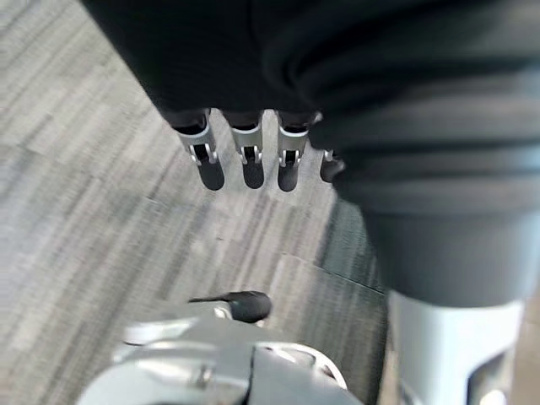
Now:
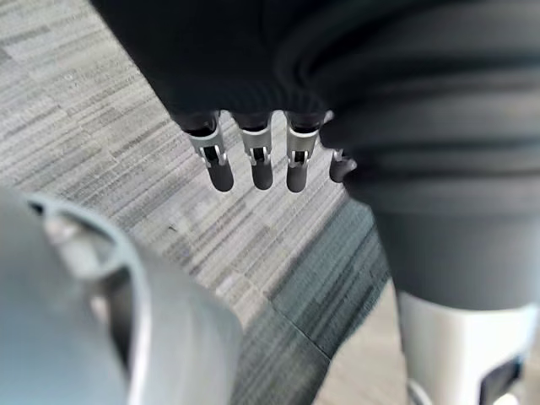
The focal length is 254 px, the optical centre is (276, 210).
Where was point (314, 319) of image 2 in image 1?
[364, 269]
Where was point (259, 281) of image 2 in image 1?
[305, 255]
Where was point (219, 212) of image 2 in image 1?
[250, 210]
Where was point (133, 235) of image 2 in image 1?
[194, 255]
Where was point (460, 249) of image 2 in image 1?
on the gripper
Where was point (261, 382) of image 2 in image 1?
[340, 334]
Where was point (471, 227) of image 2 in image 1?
on the gripper
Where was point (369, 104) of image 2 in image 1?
on the gripper
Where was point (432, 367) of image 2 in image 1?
on the gripper
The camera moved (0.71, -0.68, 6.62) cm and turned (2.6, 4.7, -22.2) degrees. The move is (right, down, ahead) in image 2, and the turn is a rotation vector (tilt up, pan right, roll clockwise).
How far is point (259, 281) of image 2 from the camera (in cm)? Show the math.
Same point in image 1: (305, 255)
Lens distortion: small
Corrected for the turn = (305, 255) rotated by (-2.6, -4.7, 22.2) degrees = (263, 270)
Shift in y = 270 - 281 = -11 px
Pixels from centre = 270 - 210 = 60 px
Depth = (focal length · move down - pixels from centre · move ahead) / shift = (254 · (-0.68) - 60 · 6.62) / (-11) = (-172.72 - 397.2) / (-11) = -569.92 / (-11) = 51.8 cm
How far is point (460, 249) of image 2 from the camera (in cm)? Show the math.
Same point in image 1: it moves with the camera, so can't triangulate
Depth ≈ 5.7 cm
